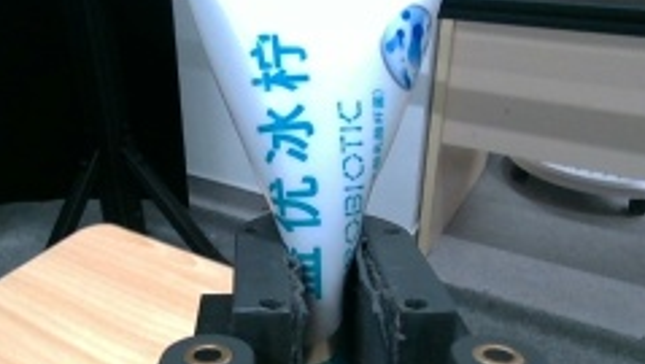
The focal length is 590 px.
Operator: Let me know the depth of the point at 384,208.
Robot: 1.55 metres
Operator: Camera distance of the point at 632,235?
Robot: 1.67 metres
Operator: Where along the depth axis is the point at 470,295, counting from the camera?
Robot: 1.43 metres
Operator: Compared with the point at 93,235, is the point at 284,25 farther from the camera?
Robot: nope
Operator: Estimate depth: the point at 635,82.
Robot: 1.19 metres
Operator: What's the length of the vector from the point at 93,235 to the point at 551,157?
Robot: 1.07 metres
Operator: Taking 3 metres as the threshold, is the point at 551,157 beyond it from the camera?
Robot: nope
